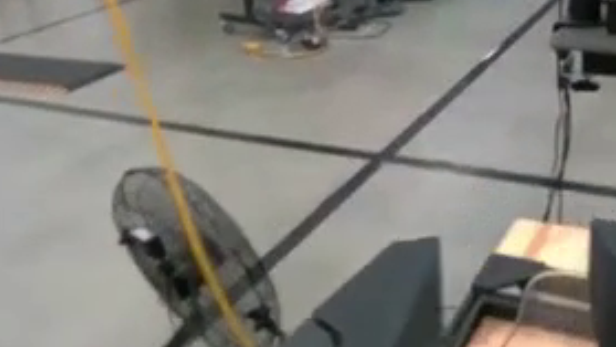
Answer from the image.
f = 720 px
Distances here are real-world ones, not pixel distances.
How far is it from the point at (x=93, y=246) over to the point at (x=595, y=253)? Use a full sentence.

Measured in 3D, the distance from the point at (x=93, y=246) to the point at (x=595, y=253) is 2.56 metres.

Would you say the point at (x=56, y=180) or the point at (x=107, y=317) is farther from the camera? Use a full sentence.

Of the pair the point at (x=56, y=180) and the point at (x=107, y=317), the one farther out is the point at (x=56, y=180).

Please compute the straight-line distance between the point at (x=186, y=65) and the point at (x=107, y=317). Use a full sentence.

The estimated distance from the point at (x=107, y=317) to the point at (x=186, y=65) is 2.14 metres.

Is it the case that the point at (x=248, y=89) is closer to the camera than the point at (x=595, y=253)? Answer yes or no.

No.

